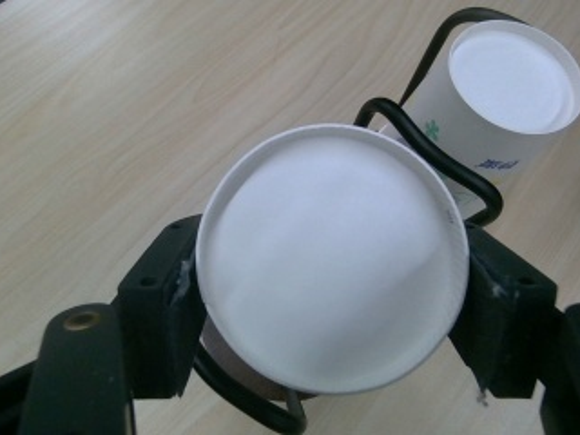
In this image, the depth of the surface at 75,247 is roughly 252 millimetres.
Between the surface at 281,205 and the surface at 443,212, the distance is 33 millimetres.
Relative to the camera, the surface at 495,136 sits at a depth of 145 millimetres.
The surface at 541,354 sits 72 millimetres from the camera.
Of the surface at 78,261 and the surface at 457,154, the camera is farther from the surface at 78,261.
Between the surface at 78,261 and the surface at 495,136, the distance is 243 millimetres.
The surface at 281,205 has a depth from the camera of 82 millimetres.
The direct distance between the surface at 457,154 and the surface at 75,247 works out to 232 millimetres.
